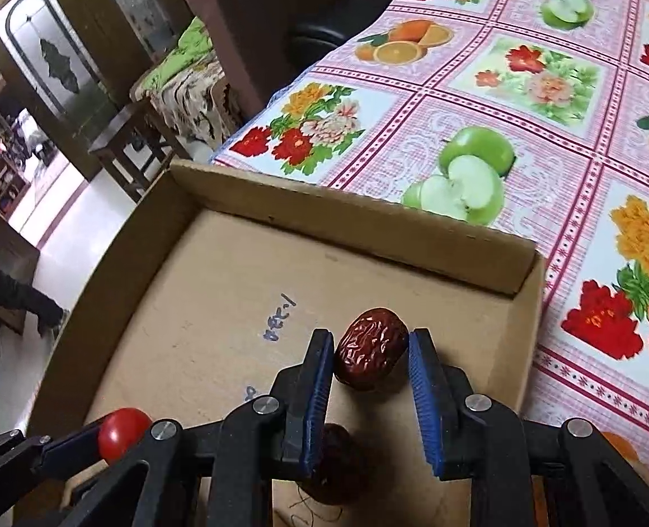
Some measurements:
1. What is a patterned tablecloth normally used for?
It is used to cover and protect a table and make it look nicer.
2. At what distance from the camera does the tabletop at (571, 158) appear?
around 14.9 cm
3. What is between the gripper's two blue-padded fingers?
A wrinkled, dark red date
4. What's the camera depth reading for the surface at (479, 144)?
around 17.3 cm
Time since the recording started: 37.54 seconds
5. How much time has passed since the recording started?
37.54 seconds have passed since the recording started.
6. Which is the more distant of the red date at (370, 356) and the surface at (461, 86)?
the surface at (461, 86)
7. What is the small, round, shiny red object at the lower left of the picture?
A cherry tomato
